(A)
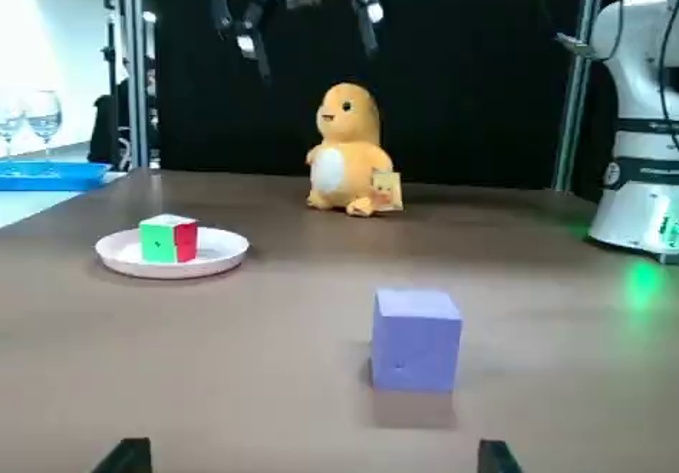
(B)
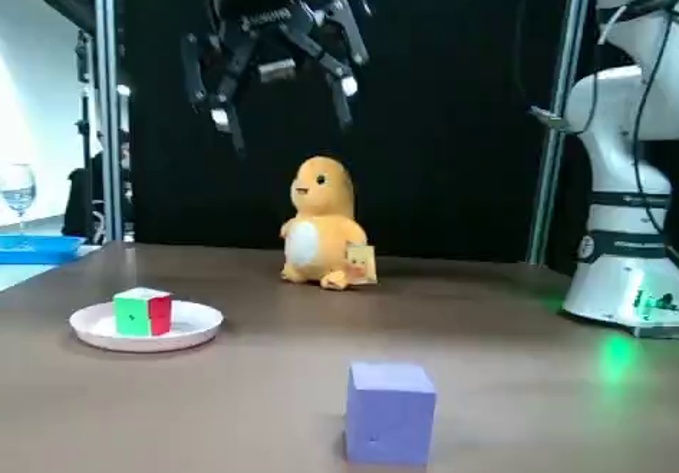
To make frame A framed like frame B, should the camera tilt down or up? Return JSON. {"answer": "up"}
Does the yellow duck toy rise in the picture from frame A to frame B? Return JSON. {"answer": "no"}
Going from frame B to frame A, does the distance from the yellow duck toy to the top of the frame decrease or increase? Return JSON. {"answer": "decrease"}
